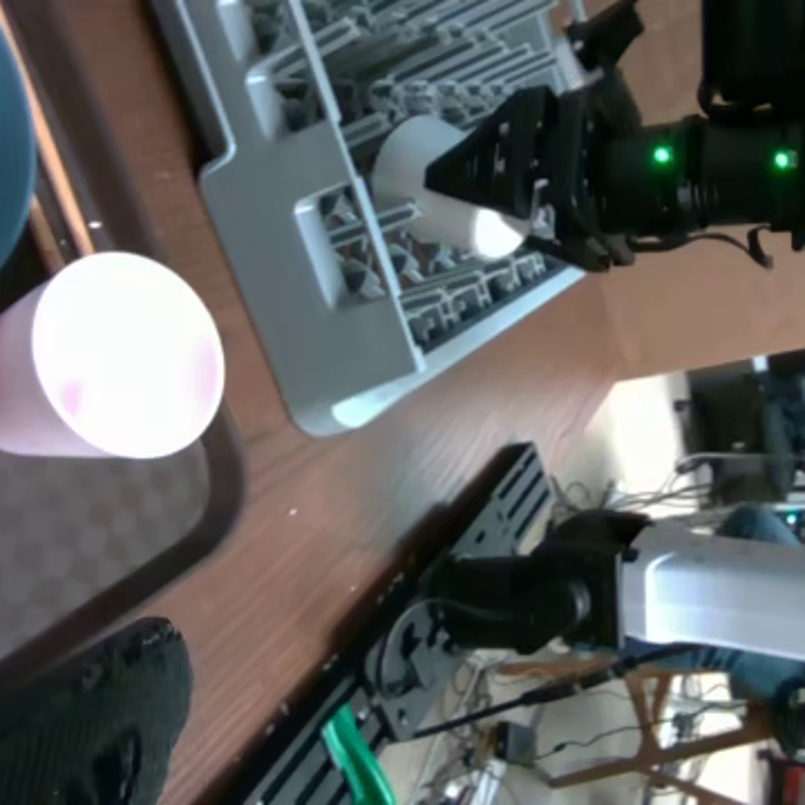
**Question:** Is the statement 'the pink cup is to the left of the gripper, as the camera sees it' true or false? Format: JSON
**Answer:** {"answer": "true"}

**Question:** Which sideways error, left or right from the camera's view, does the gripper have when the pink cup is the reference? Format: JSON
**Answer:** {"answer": "right"}

